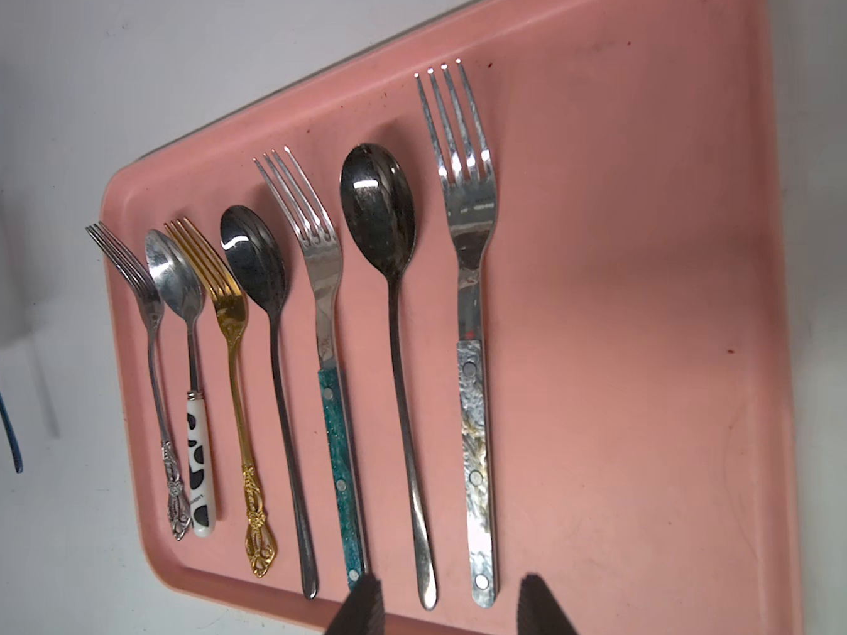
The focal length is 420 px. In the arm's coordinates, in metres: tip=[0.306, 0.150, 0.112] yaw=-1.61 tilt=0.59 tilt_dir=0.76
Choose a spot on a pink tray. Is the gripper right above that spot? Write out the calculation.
Pink tray: pixel (624, 81)
Spot straight below the gripper: (547, 466)
Error right in the picture: about 0.026 m
Error up in the picture: about 0.145 m
Picture right, in the arm's axes = (cos(yaw), sin(yaw)) = (cos(-1.61), sin(-1.61)) = (-0.039, -0.999)
Picture up, in the arm's axes = (-sin(yaw), cos(yaw)) = (0.999, -0.039)
Move = error right * picture right + error up * picture up = 0.026 * (-0.039, -0.999) + 0.145 * (0.999, -0.039) = (0.144, -0.032) m
New position = tip + move = (0.306, 0.150) + (0.144, -0.032) = (0.450, 0.118) m
Length of the move = sqrt(0.144^2 + (-0.032)^2) = 0.148 m
Lined up (within 0.02 m)? 0.148 >= 0.02, so no
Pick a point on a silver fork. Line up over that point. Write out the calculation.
Silver fork: pixel (121, 257)
Spot straight below the gripper: (547, 466)
Error right in the picture: about -0.282 m
Error up in the picture: about 0.099 m
Picture right, in the arm's axes = (cos(yaw), sin(yaw)) = (cos(-1.61), sin(-1.61)) = (-0.039, -0.999)
Picture up, in the arm's axes = (-sin(yaw), cos(yaw)) = (0.999, -0.039)
Move = error right * picture right + error up * picture up = -0.282 * (-0.039, -0.999) + 0.099 * (0.999, -0.039) = (0.110, 0.278) m
New position = tip + move = (0.306, 0.150) + (0.110, 0.278) = (0.416, 0.428) m
Length of the move = sqrt(0.110^2 + 0.278^2) = 0.299 m
Lined up already (within 0.02 m)? 0.299 >= 0.02, so no
